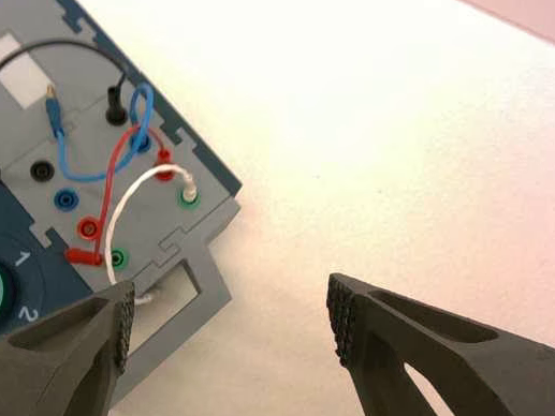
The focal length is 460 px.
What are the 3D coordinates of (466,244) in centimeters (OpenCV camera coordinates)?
(15.2, 3.1, 40.4)

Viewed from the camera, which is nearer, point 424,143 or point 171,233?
point 171,233

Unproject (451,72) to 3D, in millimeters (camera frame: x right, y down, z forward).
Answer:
(153, -122, 442)

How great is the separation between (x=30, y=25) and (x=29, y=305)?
6.95 inches

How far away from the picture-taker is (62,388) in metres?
0.077

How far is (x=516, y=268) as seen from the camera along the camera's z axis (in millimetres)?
410

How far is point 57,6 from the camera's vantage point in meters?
0.277

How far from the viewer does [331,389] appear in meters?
0.350

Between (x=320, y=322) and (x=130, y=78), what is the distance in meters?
0.226

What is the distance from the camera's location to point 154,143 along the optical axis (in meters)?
0.271

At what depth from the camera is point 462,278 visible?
1.301ft

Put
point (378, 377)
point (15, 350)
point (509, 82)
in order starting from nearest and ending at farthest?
point (15, 350)
point (378, 377)
point (509, 82)

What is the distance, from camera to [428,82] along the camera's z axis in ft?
1.423

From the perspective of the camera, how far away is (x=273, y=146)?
0.384 metres

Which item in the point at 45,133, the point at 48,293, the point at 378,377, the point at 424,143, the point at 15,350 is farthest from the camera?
the point at 424,143

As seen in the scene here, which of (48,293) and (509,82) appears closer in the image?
(48,293)

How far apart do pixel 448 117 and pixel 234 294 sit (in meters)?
0.245

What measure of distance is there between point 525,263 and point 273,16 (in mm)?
300

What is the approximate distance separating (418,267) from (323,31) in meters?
0.220

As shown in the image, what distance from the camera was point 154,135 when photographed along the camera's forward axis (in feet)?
0.889

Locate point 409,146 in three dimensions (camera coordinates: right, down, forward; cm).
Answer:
(11.0, -5.3, 41.4)

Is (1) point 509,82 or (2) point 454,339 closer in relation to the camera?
(2) point 454,339
